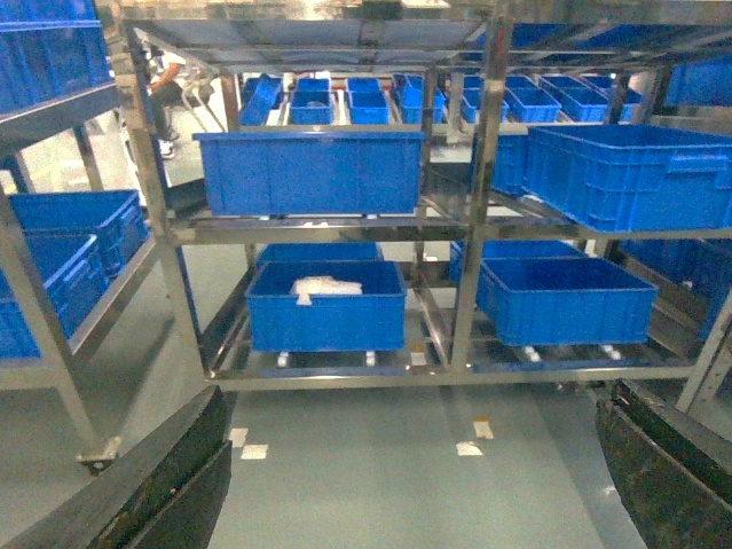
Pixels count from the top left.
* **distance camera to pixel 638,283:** 1.308 m
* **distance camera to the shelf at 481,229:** 0.969 m
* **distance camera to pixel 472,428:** 1.362 m
